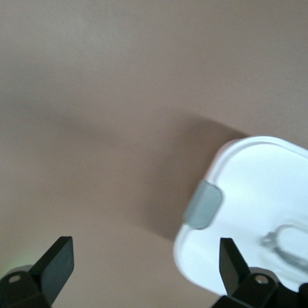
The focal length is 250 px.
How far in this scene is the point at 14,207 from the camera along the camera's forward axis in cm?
53.6

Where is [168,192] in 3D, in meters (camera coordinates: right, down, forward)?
(0.027, 0.076, 0.489)

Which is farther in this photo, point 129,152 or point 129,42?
point 129,152

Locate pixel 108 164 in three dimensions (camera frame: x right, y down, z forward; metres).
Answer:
(-0.088, 0.021, 0.489)

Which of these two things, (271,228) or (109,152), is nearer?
(271,228)

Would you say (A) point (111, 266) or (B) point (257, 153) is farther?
(A) point (111, 266)

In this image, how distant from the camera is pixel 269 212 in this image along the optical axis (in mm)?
318

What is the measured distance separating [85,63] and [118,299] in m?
0.51

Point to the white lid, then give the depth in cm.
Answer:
[287, 205], 31.3 cm

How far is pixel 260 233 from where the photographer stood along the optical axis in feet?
1.07

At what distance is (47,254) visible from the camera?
0.13 meters

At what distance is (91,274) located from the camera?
21.87 inches

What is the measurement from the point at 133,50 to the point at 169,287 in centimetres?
49.2

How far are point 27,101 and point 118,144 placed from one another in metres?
0.19

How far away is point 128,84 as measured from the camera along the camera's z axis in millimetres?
449

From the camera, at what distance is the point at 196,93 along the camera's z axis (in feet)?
1.44

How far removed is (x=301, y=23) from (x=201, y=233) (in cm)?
36.8

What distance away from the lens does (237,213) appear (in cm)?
32.2
